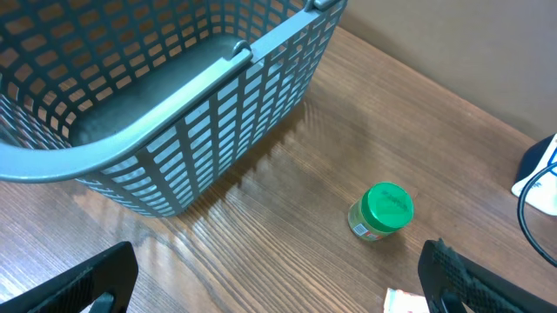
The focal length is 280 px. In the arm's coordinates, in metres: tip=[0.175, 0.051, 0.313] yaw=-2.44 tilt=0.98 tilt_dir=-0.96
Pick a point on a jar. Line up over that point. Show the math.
Jar: pixel (381, 212)
Spot straight below the gripper: (246, 300)
Error right in the picture ≈ 0.169 m
Error up in the picture ≈ 0.103 m
Picture right, in the arm's axes = (cos(yaw), sin(yaw)) = (cos(-2.44), sin(-2.44)) = (-0.764, -0.645)
Picture up, in the arm's axes = (-sin(yaw), cos(yaw)) = (0.645, -0.764)
Move = error right × picture right + error up × picture up = 0.169 × (-0.764, -0.645) + 0.103 × (0.645, -0.764) = (-0.063, -0.188) m
New position = tip + move = (0.175, 0.051) + (-0.063, -0.188) = (0.112, -0.137) m
Length of the move = √((-0.063)² + (-0.188)²) = 0.198 m
Lined up to begin with (within 0.02 m)? 0.198 ≥ 0.02, so no
